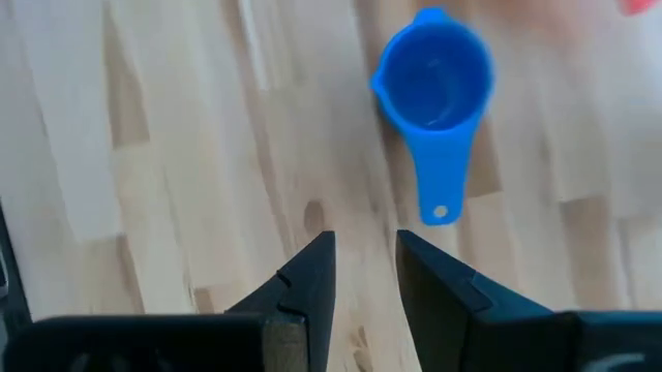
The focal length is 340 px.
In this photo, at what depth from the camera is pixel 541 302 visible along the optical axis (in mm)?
275

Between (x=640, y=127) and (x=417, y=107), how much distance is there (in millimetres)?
180

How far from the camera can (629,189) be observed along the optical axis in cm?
26.9

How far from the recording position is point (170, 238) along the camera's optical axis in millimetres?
275

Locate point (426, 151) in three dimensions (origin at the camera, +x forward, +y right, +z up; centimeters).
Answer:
(22.3, 5.9, 2.4)

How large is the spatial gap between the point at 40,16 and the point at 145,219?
181 millimetres

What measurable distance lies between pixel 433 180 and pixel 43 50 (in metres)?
0.32

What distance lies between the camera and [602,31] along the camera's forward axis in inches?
10.33

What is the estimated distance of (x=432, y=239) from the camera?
0.896 feet

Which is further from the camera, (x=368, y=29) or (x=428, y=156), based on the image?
(x=368, y=29)

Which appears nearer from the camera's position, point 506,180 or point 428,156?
point 428,156

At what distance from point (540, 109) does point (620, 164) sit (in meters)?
0.08

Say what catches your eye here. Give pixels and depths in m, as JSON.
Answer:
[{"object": "blue cup", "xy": [432, 88], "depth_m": 0.263}]

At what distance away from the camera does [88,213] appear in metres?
0.27

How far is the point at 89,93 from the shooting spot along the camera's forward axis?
0.881 ft

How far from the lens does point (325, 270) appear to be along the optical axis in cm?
7.8

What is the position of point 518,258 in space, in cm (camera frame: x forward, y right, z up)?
(27.3, 14.8, -5.8)
